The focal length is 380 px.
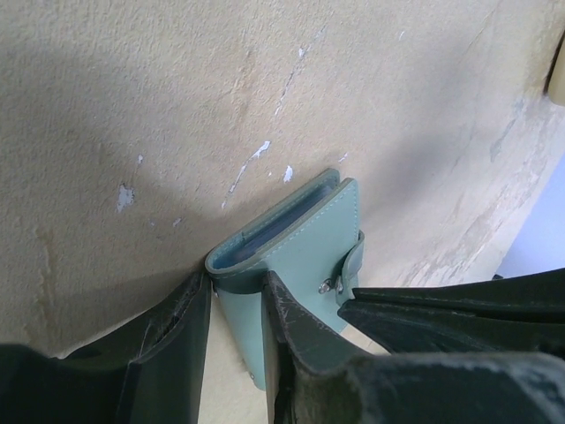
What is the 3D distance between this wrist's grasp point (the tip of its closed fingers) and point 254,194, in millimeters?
34

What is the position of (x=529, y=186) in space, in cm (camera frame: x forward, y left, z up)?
(53.8, -33.5, 3.4)

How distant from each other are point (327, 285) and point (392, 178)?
0.274 ft

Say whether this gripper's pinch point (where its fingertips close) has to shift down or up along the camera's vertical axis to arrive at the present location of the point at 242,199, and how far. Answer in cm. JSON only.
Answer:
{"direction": "up", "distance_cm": 3.1}

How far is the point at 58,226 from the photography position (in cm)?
9.9

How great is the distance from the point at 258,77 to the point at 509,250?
704 millimetres

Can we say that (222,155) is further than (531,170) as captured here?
No

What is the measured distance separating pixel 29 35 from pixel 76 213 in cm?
4.5

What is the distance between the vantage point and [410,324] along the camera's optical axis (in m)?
0.162

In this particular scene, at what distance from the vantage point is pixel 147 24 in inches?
3.67

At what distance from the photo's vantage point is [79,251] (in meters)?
0.107

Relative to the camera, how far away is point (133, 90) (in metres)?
0.098

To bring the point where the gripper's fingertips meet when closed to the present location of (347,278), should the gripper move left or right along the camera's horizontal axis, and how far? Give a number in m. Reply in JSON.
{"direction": "right", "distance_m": 0.050}

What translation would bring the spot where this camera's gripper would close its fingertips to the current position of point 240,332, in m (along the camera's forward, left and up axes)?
(0.019, 0.000, -0.027)

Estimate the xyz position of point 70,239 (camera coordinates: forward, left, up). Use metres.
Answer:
(0.103, 0.060, -0.008)

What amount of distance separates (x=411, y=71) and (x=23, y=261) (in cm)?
18.4

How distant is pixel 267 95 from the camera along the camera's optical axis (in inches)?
5.20

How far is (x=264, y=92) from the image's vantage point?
13.0 centimetres

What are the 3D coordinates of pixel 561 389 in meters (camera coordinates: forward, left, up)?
(0.033, -0.023, -0.015)

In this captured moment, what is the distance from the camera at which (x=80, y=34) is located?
0.083 m

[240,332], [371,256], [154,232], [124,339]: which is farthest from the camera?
[371,256]

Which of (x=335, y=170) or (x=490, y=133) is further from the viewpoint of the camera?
(x=490, y=133)

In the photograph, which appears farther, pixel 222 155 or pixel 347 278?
pixel 347 278

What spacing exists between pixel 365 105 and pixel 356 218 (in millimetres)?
52

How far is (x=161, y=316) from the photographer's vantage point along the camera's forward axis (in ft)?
0.302

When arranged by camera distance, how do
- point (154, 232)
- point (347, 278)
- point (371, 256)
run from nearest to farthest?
point (154, 232) → point (347, 278) → point (371, 256)
